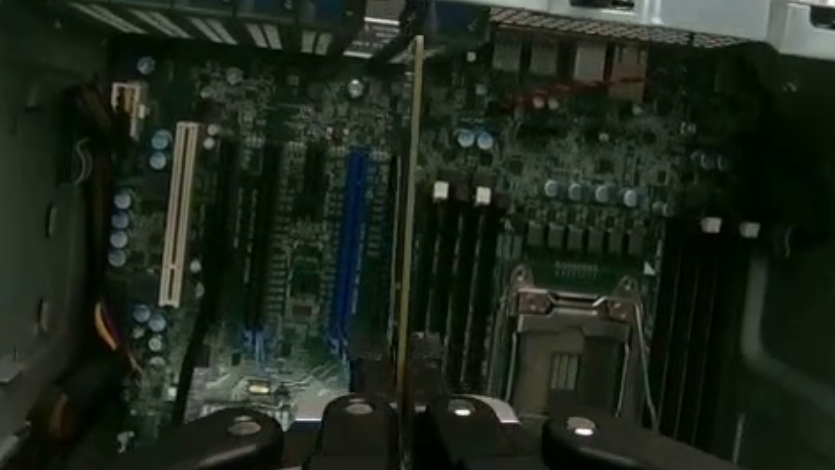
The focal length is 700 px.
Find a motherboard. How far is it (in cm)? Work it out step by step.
Position in the image: (258, 227)
Opposite edges: (107, 239), (663, 228)
Span in pixels = √((663 - 107)² + (239 - 228)²) = 556 px
Actual span ≈ 27.4 cm
Depth = focal length × actual span / span in pixels = 700 × 27.4 / 556 = 34.5 cm
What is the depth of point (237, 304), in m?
0.34
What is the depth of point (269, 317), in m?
0.34
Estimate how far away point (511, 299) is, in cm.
34.6
